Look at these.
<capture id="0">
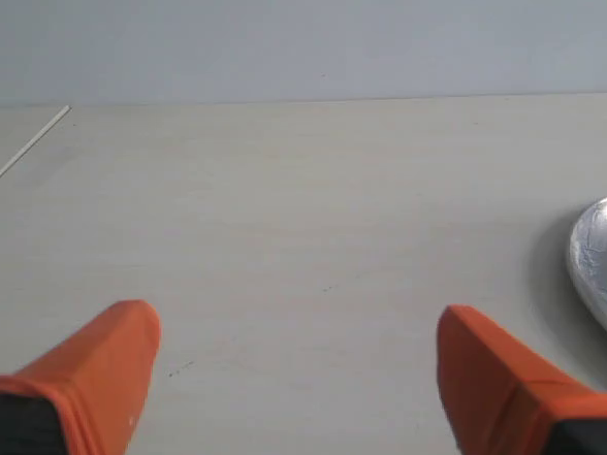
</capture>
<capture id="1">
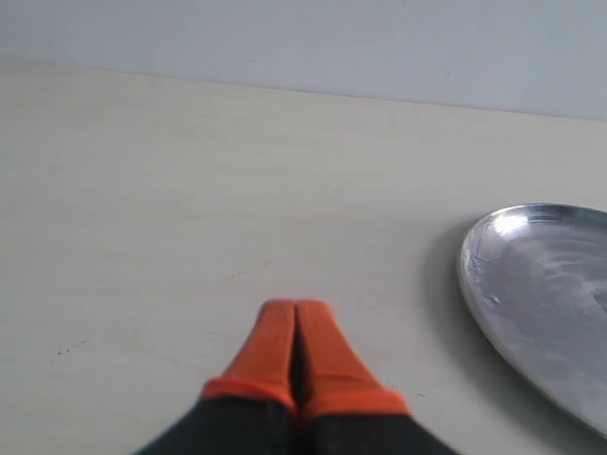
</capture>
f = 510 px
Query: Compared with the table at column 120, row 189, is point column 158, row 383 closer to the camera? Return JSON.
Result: {"result": true}
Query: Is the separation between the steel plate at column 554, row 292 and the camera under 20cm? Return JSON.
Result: {"result": false}
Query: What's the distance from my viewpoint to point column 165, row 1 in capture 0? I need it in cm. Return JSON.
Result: {"result_cm": 57.9}
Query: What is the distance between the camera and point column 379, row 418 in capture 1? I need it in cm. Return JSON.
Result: {"result_cm": 7.4}
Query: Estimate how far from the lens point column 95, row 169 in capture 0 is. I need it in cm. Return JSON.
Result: {"result_cm": 52.5}
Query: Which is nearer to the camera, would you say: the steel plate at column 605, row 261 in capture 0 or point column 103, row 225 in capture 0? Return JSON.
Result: {"result": "steel plate at column 605, row 261 in capture 0"}
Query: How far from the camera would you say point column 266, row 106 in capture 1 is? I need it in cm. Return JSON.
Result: {"result_cm": 60.0}
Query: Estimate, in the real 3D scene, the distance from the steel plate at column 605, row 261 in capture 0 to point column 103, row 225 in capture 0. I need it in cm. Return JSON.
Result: {"result_cm": 39.9}
